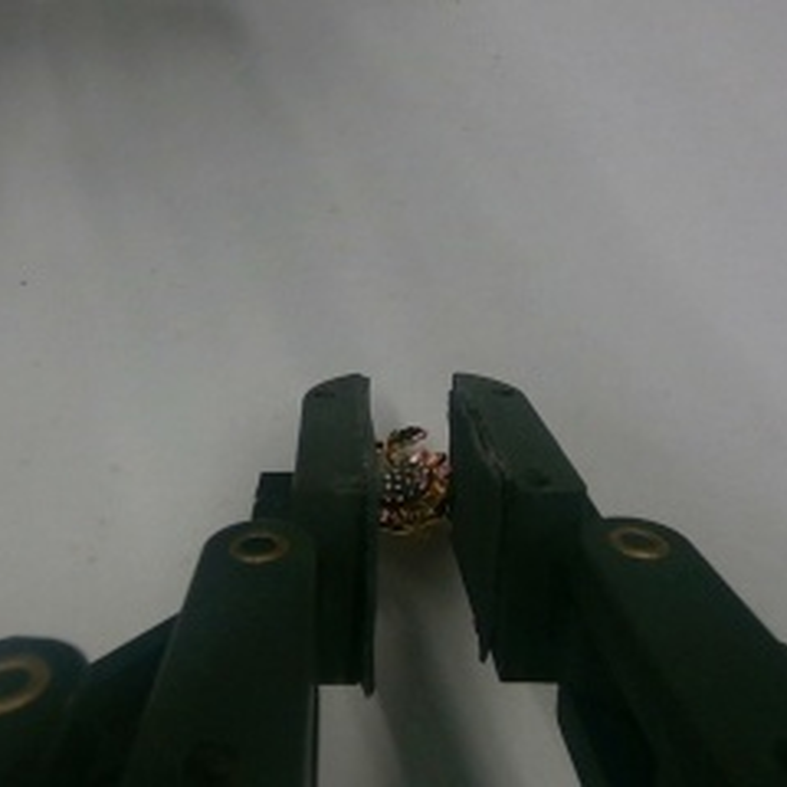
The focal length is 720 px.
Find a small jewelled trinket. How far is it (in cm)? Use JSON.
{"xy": [411, 467], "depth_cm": 9.5}
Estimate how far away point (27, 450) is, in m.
0.12
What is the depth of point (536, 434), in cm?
8.3
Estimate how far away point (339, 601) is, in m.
0.08
